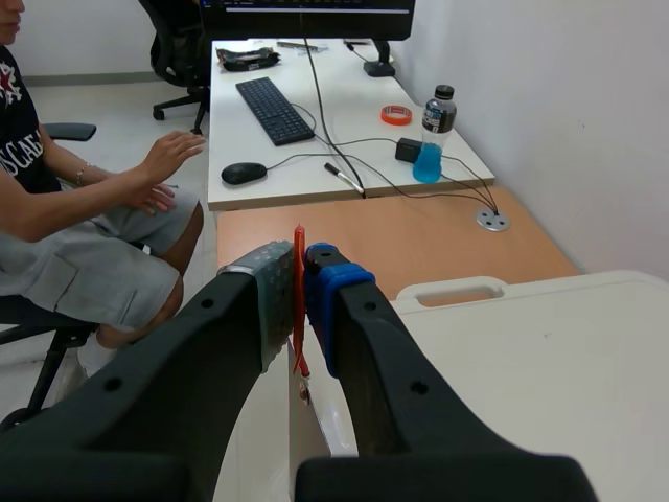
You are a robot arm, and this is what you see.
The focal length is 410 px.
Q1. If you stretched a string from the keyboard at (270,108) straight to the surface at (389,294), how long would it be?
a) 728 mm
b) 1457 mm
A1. a

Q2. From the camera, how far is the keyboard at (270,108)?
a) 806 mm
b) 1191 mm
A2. b

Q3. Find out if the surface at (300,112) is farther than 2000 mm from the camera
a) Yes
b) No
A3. b

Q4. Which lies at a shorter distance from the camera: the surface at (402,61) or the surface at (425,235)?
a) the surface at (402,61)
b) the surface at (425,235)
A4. b

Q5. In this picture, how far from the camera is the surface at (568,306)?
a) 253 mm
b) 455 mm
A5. b

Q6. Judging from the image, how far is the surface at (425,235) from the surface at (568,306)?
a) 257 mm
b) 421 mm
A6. b

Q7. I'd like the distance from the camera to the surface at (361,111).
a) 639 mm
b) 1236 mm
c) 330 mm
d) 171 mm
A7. b

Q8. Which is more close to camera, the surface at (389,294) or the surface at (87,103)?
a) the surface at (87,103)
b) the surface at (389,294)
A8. b

